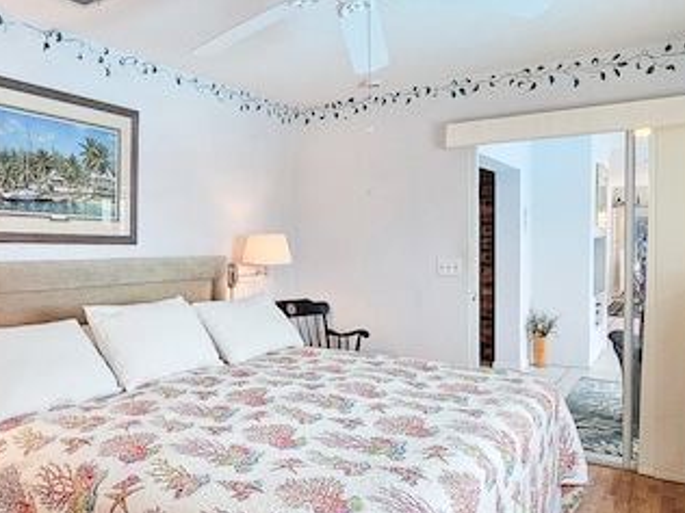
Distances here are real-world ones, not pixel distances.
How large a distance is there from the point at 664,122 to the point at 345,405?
2.58 metres

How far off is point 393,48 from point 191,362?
205cm

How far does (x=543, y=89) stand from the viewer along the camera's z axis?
4.07m

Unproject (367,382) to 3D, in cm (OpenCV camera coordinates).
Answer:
(9, 54, 262)

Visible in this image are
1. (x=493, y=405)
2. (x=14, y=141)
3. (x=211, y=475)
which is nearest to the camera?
(x=211, y=475)

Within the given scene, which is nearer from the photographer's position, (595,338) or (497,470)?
(497,470)

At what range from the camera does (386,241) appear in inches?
182

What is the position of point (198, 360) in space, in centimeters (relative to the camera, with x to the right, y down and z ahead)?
(-70, 51, 285)

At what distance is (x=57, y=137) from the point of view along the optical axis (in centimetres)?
301

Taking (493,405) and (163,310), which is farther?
(163,310)

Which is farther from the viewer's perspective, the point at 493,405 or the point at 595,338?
the point at 595,338

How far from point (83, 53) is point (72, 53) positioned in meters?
0.07

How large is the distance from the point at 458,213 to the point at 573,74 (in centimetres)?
106

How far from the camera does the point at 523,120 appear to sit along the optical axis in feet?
13.2

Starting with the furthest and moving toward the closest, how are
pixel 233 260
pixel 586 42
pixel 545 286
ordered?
pixel 545 286
pixel 233 260
pixel 586 42

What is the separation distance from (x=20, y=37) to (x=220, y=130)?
151cm

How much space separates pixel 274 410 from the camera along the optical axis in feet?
7.09

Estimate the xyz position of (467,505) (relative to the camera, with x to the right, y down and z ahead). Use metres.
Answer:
(0.31, 0.64, 1.58)

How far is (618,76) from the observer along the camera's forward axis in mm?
3868

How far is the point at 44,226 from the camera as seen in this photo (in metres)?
2.93

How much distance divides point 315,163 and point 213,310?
1.96 metres

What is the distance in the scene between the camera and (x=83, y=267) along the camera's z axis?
304 centimetres

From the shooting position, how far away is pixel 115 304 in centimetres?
320
